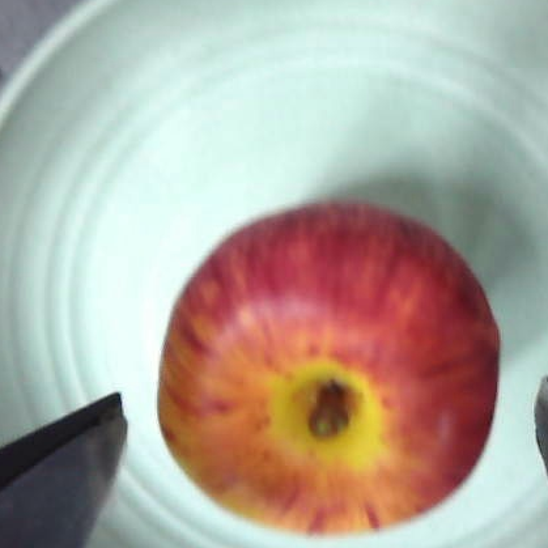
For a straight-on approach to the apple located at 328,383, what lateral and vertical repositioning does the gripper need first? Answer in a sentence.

The offset is 1 millimeter to the left and 18 millimeters up.

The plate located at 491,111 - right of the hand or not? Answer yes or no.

yes

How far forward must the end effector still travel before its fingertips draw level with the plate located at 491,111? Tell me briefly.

Approx. 43 millimeters.

